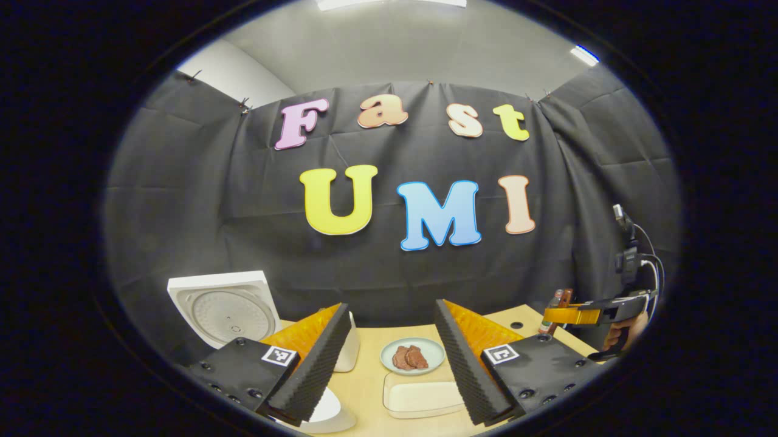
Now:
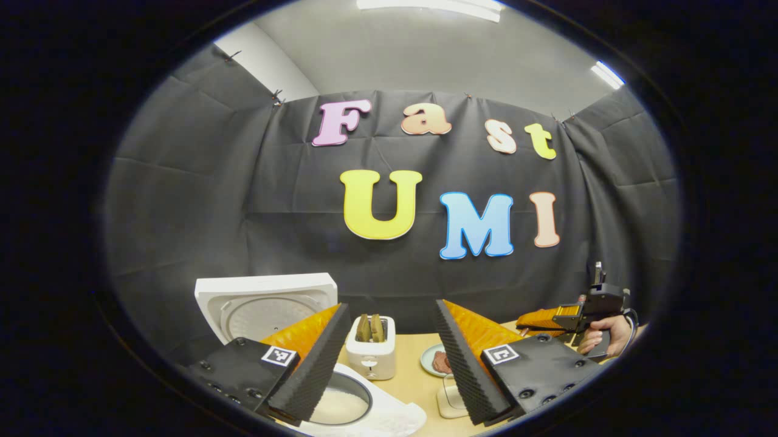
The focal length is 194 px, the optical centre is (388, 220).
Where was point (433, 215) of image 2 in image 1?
[392, 207]
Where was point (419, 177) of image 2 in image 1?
[375, 170]
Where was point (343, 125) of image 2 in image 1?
[302, 126]
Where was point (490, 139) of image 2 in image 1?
[452, 125]
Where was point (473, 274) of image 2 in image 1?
[438, 264]
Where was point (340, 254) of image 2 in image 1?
[307, 251]
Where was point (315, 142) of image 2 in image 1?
[277, 146]
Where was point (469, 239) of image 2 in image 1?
[431, 229]
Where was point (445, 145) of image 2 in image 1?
[402, 135]
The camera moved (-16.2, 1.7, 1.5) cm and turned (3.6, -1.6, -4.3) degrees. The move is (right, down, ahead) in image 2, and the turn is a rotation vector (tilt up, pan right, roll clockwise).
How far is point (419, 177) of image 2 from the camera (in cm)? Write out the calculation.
Match in image 1: (375, 170)
Lens distortion: too large to triangulate
Estimated depth: about 86.9 cm
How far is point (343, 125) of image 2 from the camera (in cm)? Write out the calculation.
Match in image 1: (302, 126)
Lens distortion: too large to triangulate
Estimated depth: about 92.1 cm
